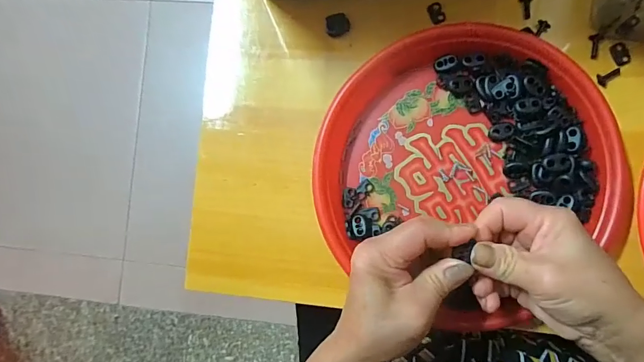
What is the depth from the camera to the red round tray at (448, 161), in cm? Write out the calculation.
Edges: (312, 161), (627, 159)
True span across the view: about 25.8 cm
Span in the image = sqrt((627 - 312)^2 + (161 - 159)^2) = 315 px
Focal length: about 400 px
Distance from the camera = focal length * true span / span in the image = 400 * 25.8 / 315 = 32.8 cm
